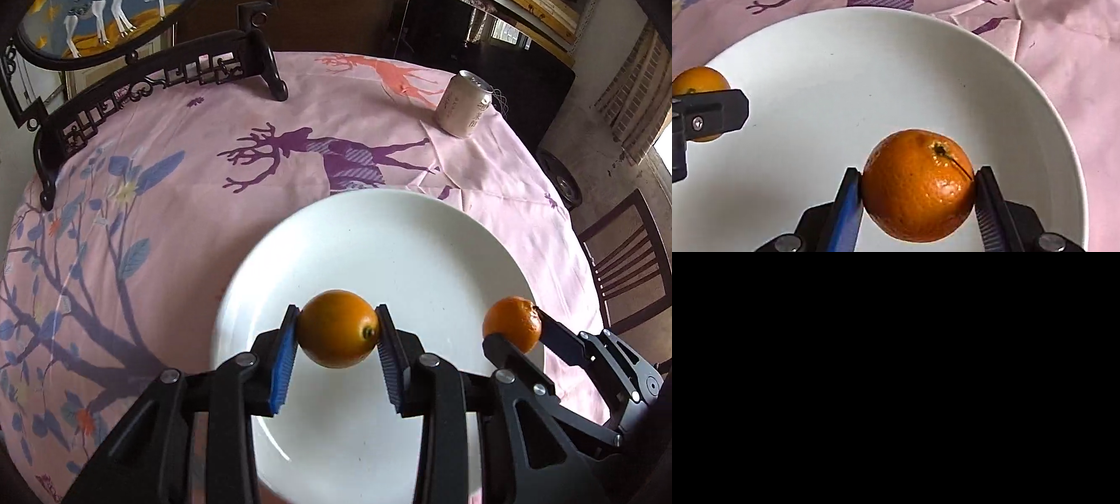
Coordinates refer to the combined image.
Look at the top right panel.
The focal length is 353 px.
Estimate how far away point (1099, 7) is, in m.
0.260
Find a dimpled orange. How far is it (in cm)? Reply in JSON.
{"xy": [917, 185], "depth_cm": 10.3}
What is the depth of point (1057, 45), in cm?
23.9
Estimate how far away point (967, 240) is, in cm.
16.5
